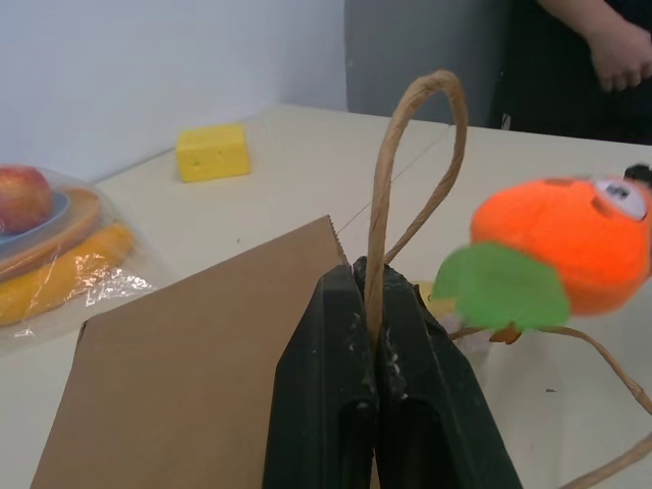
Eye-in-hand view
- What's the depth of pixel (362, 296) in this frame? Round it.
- About 7 centimetres
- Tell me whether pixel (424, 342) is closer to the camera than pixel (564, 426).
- Yes
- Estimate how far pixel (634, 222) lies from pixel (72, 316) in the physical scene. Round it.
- About 40 centimetres
